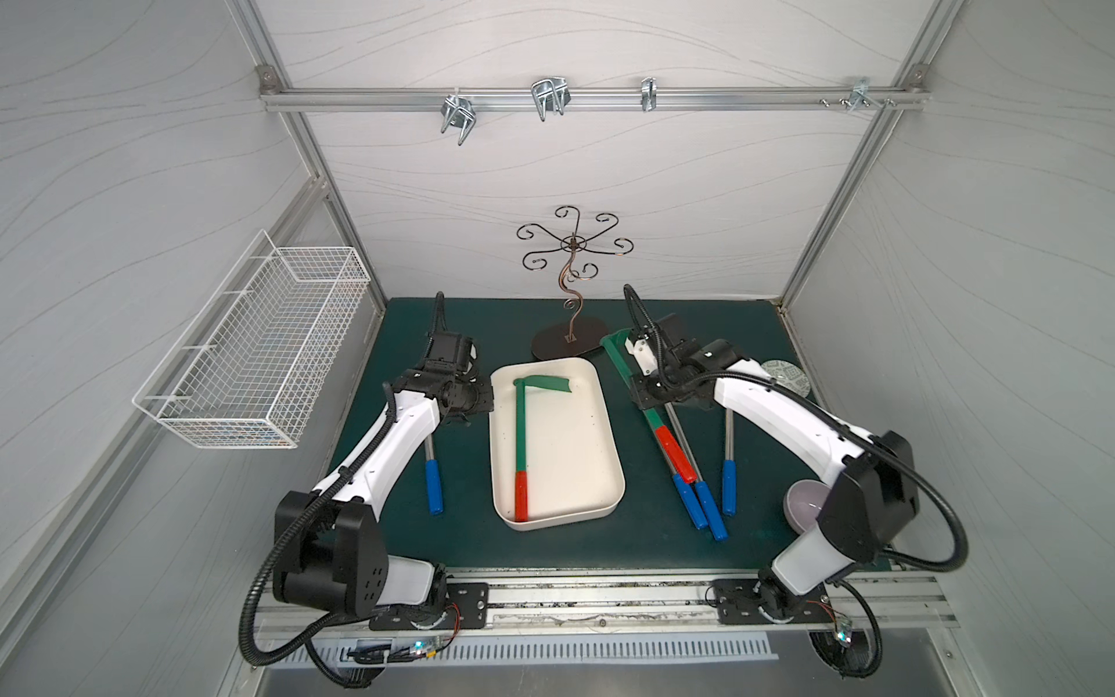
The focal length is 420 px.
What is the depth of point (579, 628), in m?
0.735
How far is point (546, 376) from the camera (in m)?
1.052
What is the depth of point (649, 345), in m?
0.679
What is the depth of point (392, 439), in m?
0.511
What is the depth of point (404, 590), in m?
0.580
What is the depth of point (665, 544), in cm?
83.4
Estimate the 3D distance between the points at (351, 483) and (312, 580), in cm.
9.7
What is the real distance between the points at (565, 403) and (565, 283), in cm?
28.6
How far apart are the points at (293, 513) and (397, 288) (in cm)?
89.1
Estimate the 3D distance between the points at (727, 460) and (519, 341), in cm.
57.7
